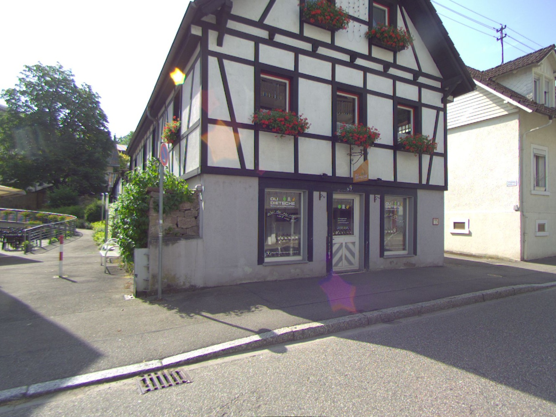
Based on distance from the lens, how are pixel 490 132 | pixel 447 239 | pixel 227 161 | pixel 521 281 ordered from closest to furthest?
1. pixel 227 161
2. pixel 521 281
3. pixel 490 132
4. pixel 447 239

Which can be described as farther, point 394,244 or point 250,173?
point 394,244

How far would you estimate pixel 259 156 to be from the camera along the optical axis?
7751 millimetres

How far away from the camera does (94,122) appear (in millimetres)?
39115

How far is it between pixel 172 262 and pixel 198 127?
2714 millimetres

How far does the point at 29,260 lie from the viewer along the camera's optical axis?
12045mm

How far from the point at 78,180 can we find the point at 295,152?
3361 cm

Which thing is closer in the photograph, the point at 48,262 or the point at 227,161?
the point at 227,161

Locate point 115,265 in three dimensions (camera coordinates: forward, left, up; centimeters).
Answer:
(1068, 494, -167)

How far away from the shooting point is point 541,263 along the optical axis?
36.8 feet

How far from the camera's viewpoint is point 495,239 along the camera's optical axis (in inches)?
499

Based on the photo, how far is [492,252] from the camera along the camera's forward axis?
1276 centimetres

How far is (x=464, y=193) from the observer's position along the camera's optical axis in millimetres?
13894

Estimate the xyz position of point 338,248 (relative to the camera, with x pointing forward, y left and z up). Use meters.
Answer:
(9.05, -1.62, -1.01)

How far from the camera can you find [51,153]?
36.3m

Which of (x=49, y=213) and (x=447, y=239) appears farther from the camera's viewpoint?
(x=49, y=213)

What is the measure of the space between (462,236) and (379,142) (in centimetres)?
723

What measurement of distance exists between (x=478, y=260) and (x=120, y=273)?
1140 centimetres

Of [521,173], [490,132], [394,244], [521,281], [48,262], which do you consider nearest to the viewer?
[521,281]

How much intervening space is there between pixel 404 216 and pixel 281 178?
4389 millimetres

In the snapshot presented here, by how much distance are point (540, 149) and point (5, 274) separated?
706 inches

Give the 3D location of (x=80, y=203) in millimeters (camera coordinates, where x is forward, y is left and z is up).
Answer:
(31057, 17382, 462)

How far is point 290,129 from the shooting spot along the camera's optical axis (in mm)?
7708
